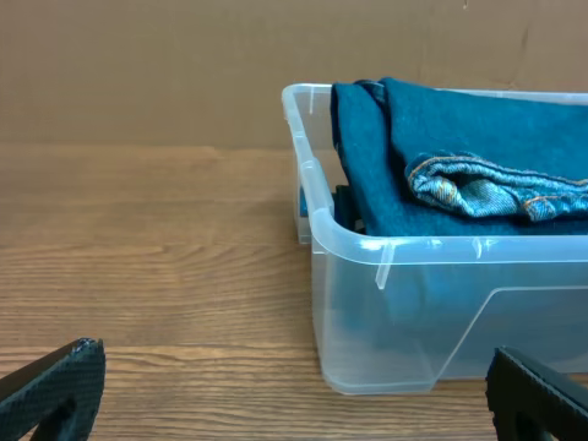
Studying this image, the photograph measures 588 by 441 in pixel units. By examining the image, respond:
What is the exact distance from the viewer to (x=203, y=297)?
33.5cm

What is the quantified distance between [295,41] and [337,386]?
1.462ft

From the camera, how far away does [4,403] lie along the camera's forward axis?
0.07 m

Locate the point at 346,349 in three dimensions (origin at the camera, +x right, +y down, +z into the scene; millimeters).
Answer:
(31, 78, 239)

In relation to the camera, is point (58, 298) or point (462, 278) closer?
point (462, 278)

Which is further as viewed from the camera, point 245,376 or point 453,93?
point 453,93

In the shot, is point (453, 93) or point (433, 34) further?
point (433, 34)

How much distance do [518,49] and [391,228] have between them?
49.8cm

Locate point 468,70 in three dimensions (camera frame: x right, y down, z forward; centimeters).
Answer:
(25.3, -21.7, 57.3)

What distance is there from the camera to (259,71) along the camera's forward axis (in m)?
0.55

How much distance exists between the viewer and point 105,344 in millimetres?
289

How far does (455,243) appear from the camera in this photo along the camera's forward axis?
0.605 ft

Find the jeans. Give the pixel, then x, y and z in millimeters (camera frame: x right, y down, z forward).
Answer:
(489, 146), at (155, -59, 314)

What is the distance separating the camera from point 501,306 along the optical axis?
0.22 meters

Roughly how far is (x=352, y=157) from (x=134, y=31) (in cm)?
40.1

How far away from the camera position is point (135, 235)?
404 mm

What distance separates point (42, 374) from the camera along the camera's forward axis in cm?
7.4

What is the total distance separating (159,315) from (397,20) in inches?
18.68
